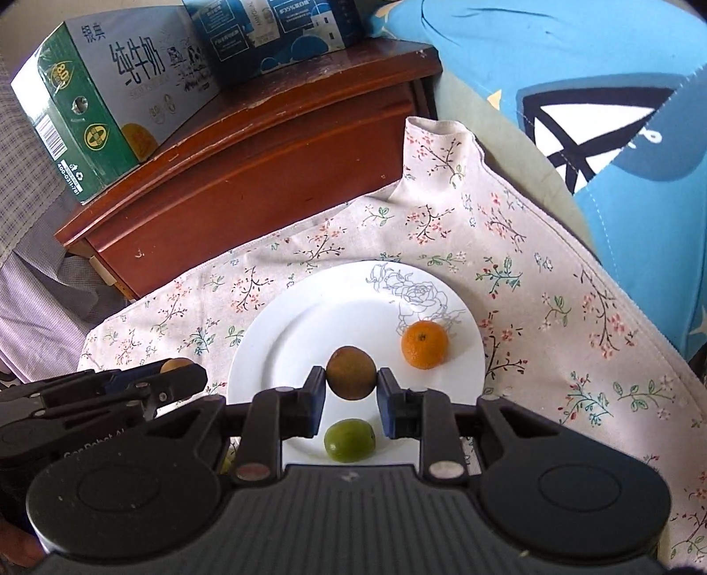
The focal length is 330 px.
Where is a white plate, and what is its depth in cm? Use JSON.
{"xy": [362, 304], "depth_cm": 28.8}
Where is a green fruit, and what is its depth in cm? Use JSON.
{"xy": [349, 440], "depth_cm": 19.0}
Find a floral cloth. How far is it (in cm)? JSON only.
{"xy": [573, 350], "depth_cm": 18.4}
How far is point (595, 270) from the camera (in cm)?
14.3
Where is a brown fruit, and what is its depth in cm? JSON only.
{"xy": [349, 368], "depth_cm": 14.0}
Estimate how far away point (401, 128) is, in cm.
31.4
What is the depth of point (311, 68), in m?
0.31
